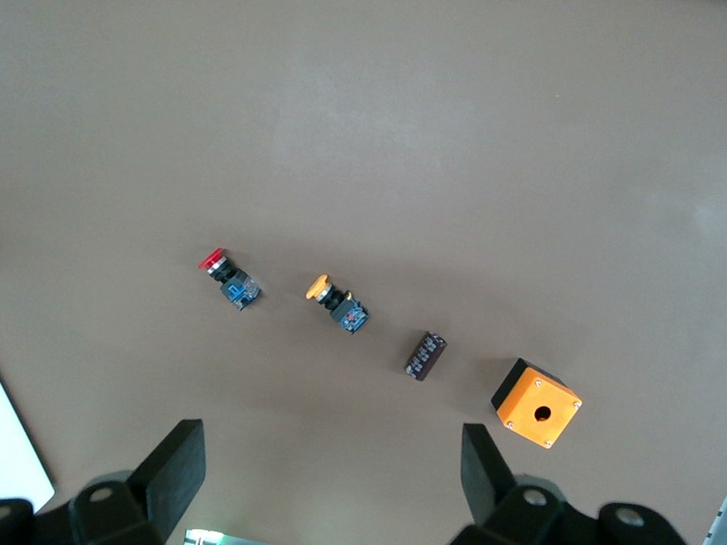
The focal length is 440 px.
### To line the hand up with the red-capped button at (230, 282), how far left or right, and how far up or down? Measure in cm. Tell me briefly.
Roughly 15.6 cm to the left and 0.5 cm up.

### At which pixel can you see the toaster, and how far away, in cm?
I can't tell, because I don't see any toaster.

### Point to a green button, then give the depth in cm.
There isn't a green button in this view.

